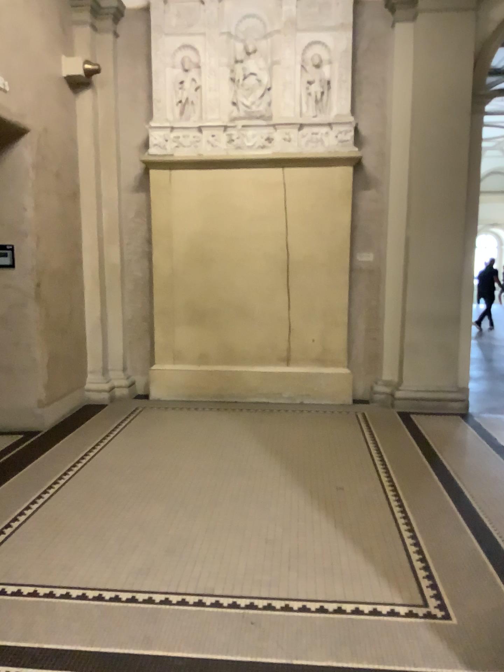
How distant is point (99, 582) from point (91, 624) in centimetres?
31

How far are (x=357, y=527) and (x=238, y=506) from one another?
756mm

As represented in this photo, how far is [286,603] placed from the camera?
8.34 ft

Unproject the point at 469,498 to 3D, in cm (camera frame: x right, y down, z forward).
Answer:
(144, 112, 362)

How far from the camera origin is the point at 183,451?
451cm

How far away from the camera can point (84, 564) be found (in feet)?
9.35

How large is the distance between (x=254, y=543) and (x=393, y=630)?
0.93m

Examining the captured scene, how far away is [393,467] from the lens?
414cm

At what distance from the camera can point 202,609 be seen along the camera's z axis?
8.23 ft

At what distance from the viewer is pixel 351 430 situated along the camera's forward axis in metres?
5.00

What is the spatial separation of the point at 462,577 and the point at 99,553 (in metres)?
1.87

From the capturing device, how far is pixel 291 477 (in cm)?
398

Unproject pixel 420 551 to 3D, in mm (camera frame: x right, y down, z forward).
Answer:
(908, 1195, 2963)

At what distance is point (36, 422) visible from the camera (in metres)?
4.97

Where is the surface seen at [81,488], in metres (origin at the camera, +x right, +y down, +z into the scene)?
(-1.16, 1.09, 3.78)

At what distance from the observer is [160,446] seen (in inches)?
182
